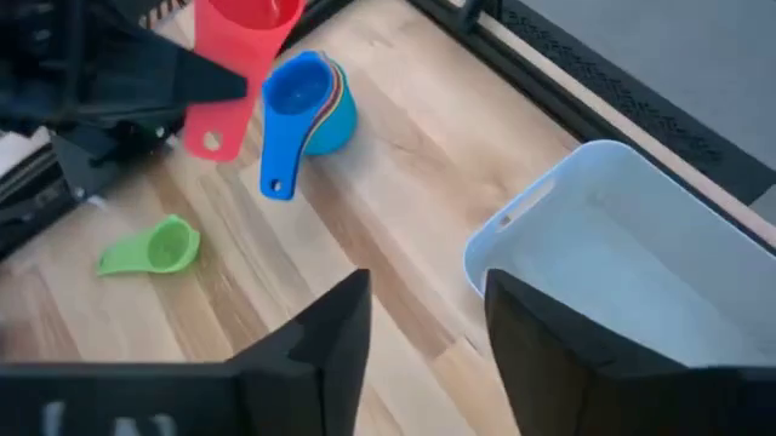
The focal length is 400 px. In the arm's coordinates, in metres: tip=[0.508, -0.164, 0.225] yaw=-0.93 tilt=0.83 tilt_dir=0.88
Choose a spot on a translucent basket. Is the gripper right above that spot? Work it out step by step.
Translucent basket: pixel (656, 267)
Where the gripper would land: (473, 362)
Gap right in the image ≈ 0.143 m
Gap up in the image ≈ 0.066 m
Image right, in the arm's axes = (cos(yaw), sin(yaw)) = (cos(-0.93), sin(-0.93)) = (0.598, -0.802)
Image up, in the arm's axes = (-sin(yaw), cos(yaw)) = (0.802, 0.598)
Move = gap right × image right + gap up × image up = 0.143 × (0.598, -0.802) + 0.066 × (0.802, 0.598) = (0.138, -0.075) m
Target = tip + move = (0.508, -0.164) + (0.138, -0.075) = (0.646, -0.239) m
Length of the move = √(0.138² + (-0.075)²) = 0.157 m
Lined up (within 0.02 m)? 0.157 ≥ 0.02, so no
